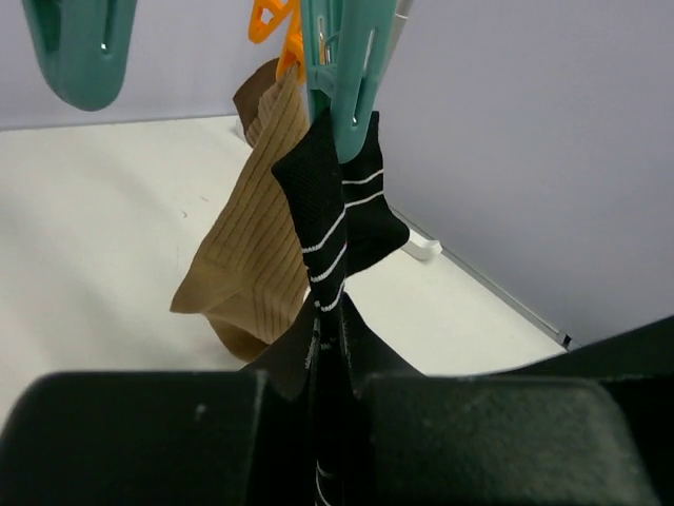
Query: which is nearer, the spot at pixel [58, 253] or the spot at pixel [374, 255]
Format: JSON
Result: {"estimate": "spot at pixel [374, 255]"}
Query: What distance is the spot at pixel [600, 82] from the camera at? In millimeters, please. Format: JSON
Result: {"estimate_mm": 524}
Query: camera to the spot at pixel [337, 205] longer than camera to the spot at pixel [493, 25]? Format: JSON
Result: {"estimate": false}
